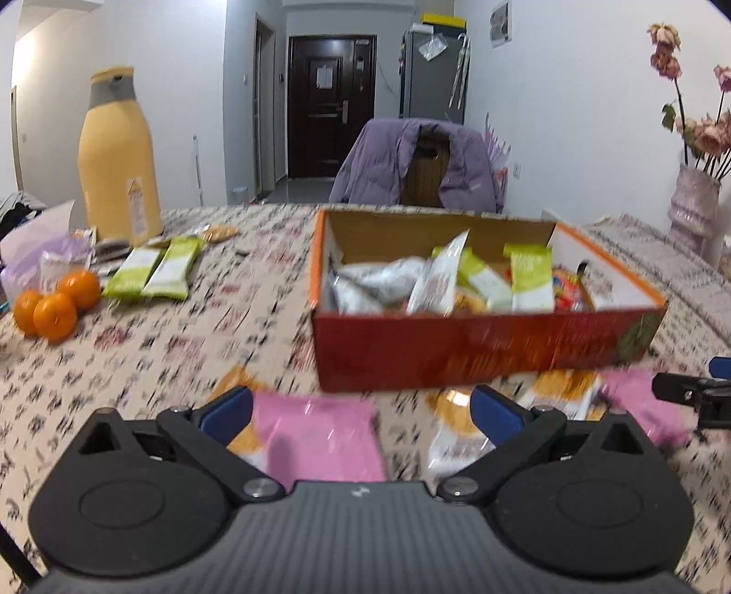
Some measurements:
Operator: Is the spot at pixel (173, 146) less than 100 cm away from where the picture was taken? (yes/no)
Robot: No
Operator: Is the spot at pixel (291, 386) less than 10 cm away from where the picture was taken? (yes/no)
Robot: No
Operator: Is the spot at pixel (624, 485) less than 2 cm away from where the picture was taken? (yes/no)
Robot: No
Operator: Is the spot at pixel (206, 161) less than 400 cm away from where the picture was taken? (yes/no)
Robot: Yes
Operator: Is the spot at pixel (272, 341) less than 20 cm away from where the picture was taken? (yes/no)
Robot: No
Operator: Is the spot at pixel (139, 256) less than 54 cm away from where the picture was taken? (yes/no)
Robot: Yes
